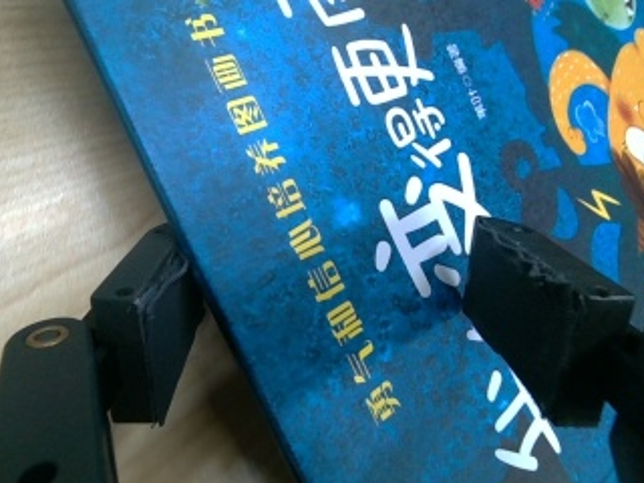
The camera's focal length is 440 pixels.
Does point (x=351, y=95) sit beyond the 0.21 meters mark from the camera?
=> No
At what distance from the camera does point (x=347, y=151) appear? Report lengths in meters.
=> 0.093 meters
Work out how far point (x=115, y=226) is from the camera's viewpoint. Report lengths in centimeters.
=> 9.9 centimeters
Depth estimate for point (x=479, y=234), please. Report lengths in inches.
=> 3.7 inches
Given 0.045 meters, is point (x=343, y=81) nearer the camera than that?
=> No
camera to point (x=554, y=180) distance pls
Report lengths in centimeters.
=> 14.9 centimeters
